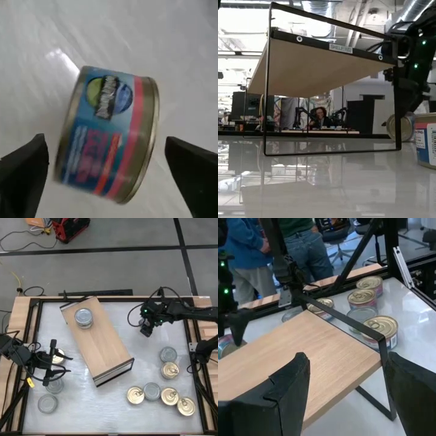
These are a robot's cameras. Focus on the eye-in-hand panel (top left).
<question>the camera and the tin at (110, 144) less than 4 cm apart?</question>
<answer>no</answer>
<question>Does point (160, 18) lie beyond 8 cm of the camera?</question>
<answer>yes</answer>
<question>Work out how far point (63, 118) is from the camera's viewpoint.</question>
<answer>17.0 cm</answer>
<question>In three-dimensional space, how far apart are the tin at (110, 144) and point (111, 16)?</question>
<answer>13.7 cm</answer>
